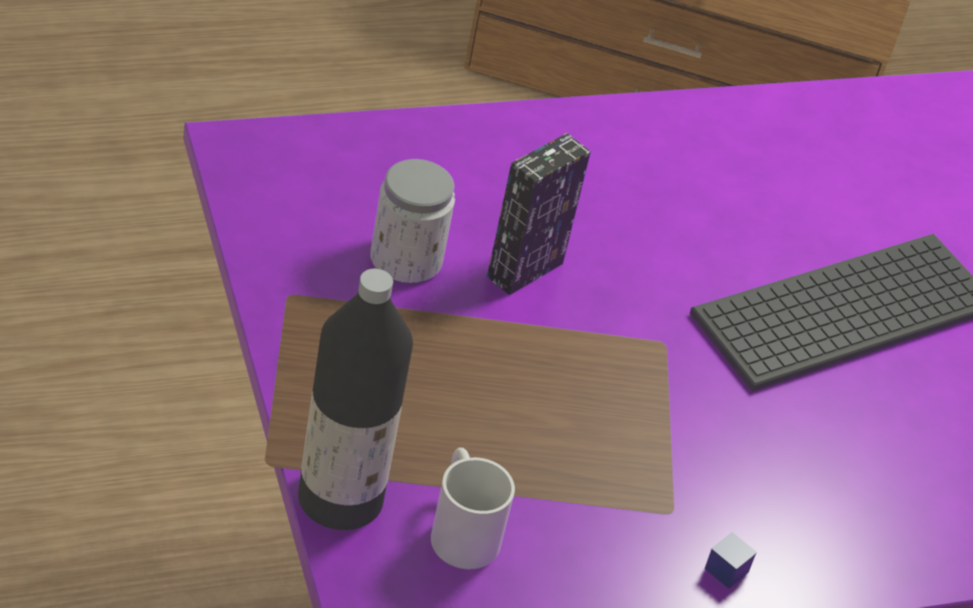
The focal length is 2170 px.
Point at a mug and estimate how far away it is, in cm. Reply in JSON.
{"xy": [471, 511], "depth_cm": 211.1}
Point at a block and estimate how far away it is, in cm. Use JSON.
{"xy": [730, 560], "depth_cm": 218.8}
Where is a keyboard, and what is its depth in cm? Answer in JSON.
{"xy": [838, 311], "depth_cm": 249.8}
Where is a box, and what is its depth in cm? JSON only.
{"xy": [537, 213], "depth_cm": 238.5}
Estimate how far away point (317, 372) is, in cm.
206.7
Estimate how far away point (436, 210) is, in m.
2.376
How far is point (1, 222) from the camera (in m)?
3.738
